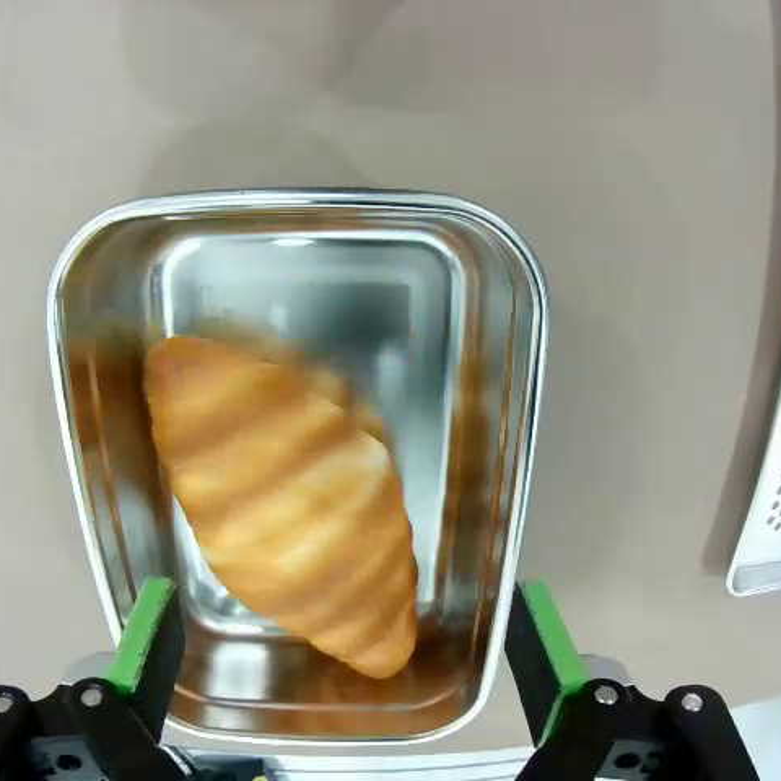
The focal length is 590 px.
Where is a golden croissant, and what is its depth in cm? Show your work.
Position in the image: (283, 497)
Opposite edges: (197, 544), (390, 457)
Size in the image = √((390 - 197)² + (544 - 457)²) = 212 px
True size ≈ 6.9 cm
Depth = focal length × true size / size in the image = 590 × 6.9 / 212 = 19.2 cm
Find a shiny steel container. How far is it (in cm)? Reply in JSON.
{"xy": [511, 409], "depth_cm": 15.6}
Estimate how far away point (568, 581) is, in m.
0.240
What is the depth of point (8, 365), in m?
0.203
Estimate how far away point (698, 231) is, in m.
0.182
